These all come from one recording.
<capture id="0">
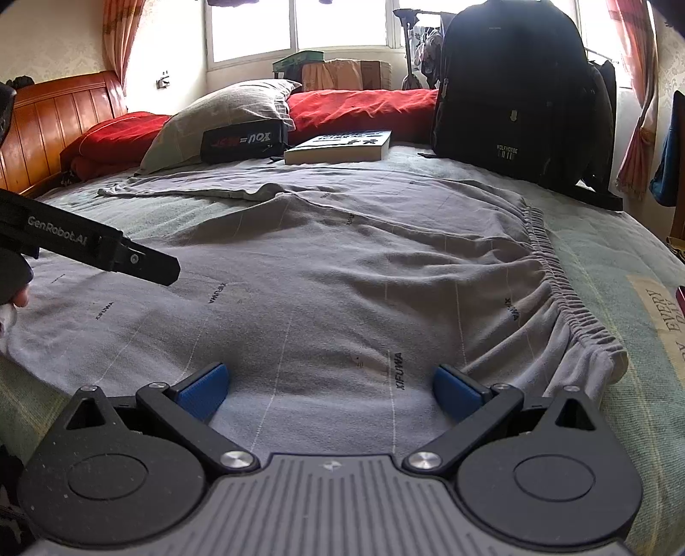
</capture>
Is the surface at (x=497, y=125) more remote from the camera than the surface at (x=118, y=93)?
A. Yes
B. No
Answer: B
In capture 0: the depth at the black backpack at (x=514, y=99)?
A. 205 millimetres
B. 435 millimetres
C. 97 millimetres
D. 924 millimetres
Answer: B
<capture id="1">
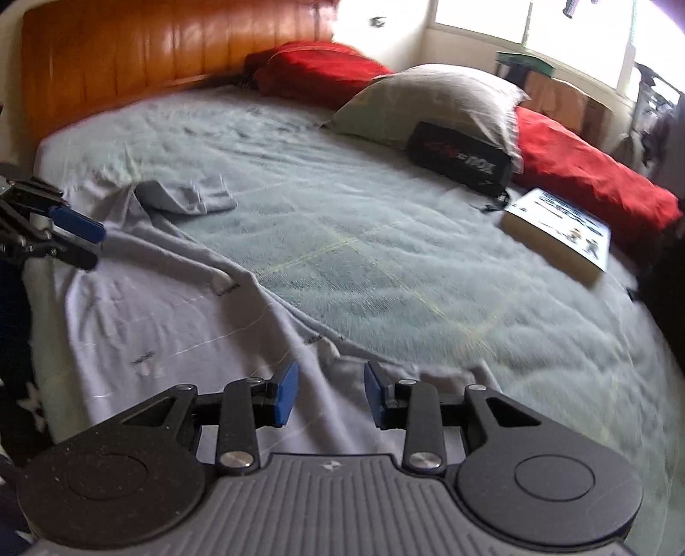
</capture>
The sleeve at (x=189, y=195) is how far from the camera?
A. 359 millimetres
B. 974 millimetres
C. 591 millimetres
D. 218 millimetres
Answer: A
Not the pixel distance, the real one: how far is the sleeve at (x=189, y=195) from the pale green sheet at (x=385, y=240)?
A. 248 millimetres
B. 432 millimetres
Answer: A
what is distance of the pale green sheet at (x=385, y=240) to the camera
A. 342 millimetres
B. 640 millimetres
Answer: A
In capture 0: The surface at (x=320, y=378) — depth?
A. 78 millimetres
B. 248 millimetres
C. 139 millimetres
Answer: C
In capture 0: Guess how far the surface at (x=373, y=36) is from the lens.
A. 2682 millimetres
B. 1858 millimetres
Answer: B
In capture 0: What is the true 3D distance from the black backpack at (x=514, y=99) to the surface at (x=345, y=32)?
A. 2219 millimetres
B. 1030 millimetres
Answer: A
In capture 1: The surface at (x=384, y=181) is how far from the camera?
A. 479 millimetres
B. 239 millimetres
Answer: A
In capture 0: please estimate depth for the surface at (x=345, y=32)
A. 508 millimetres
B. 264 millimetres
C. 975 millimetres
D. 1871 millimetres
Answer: D
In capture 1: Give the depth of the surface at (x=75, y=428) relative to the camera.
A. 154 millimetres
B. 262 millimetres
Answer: A
